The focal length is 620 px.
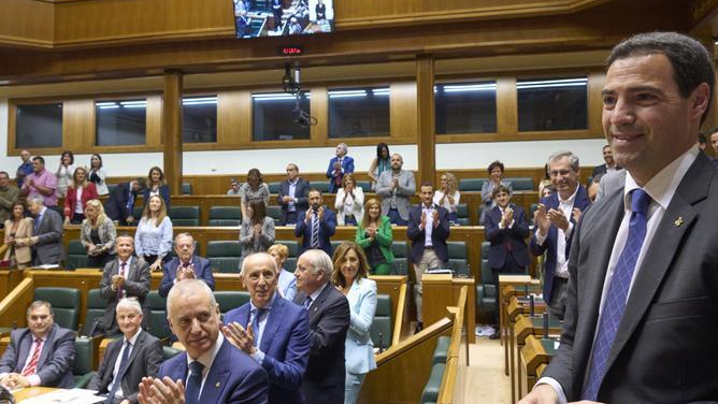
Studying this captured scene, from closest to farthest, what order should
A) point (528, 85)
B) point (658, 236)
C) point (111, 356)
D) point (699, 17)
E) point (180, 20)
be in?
point (658, 236), point (111, 356), point (699, 17), point (180, 20), point (528, 85)

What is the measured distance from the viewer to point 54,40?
862 cm

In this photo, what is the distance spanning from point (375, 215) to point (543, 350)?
3280 mm

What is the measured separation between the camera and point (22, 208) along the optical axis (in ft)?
21.4

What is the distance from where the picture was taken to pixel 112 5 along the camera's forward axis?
849 cm

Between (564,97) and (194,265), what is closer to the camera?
(194,265)

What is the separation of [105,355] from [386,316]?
187 centimetres

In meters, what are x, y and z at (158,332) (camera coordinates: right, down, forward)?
(-1.58, 1.02, 4.80)

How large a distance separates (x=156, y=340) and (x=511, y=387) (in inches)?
90.3

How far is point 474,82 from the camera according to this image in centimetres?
1007

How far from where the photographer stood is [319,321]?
8.58 ft

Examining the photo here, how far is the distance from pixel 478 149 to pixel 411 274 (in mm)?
4713

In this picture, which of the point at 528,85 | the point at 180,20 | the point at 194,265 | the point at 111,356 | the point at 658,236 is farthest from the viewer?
the point at 528,85

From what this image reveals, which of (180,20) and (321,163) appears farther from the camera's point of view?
(321,163)

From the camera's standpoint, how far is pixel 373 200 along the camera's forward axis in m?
5.56

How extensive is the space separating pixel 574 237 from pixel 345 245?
2379 millimetres

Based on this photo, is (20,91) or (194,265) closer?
(194,265)

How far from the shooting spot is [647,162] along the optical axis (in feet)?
3.04

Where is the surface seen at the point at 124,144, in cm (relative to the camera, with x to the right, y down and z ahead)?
(-433, -106, 1114)

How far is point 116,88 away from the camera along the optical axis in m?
11.0

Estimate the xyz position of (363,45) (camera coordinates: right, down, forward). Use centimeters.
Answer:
(5, -208, 810)

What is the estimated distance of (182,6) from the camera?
27.4 ft

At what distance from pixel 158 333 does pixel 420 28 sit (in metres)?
5.08
